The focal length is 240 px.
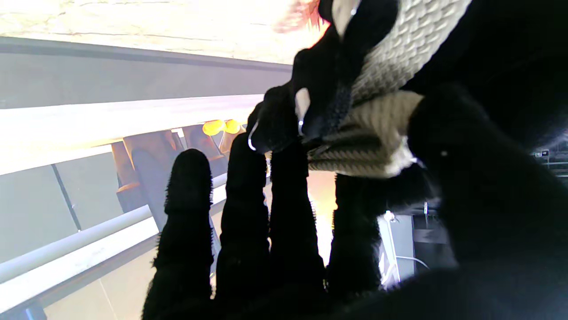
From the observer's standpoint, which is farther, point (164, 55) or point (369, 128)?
point (164, 55)

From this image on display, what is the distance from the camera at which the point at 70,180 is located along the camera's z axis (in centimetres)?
29.1

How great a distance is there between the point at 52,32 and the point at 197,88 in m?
0.21

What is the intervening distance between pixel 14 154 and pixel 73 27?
0.16 m

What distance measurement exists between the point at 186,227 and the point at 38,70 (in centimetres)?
34.3

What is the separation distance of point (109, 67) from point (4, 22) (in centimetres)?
11.4

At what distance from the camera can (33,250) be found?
255 mm

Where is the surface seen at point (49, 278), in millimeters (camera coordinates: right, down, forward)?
(-257, 129, 260)

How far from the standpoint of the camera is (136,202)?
1.122 ft

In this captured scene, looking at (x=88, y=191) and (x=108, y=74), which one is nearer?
(x=88, y=191)

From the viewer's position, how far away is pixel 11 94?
10.38 inches

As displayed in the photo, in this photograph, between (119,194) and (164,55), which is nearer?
(119,194)

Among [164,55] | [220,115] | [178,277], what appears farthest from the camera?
[220,115]

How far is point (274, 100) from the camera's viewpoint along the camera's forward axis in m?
0.09

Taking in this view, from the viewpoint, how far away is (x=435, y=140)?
6.4 centimetres

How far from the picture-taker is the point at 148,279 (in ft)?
1.10

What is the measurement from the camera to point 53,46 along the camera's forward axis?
0.30 metres

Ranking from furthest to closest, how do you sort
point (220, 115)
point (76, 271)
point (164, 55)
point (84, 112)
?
point (220, 115) → point (164, 55) → point (84, 112) → point (76, 271)

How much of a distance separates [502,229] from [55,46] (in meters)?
0.45

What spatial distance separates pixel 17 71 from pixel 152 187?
20.1cm

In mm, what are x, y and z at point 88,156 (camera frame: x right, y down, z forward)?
(-252, -4, 309)

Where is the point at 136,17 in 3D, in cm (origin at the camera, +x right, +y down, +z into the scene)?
(-17.6, -17.0, 28.6)

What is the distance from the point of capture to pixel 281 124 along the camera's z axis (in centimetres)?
9.0
